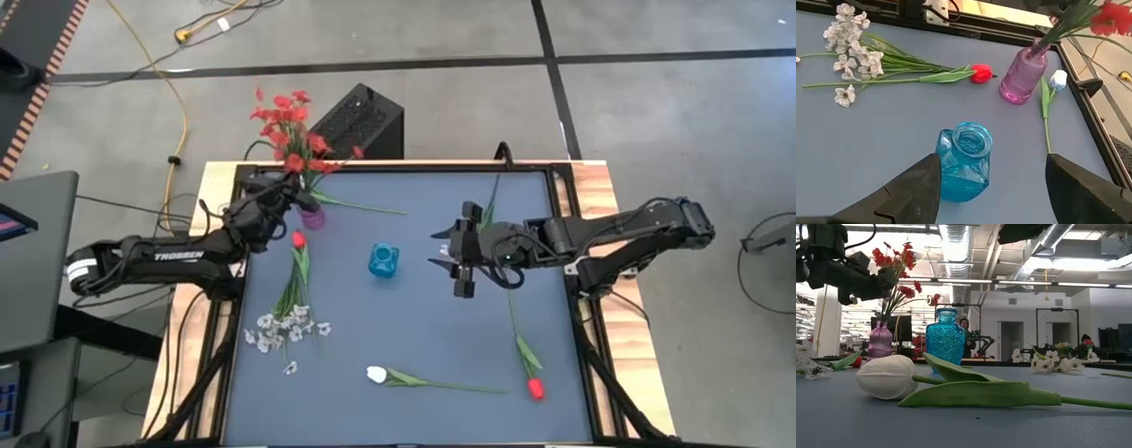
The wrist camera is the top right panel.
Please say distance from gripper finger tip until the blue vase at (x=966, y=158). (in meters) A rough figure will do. 0.18 m, roughly.
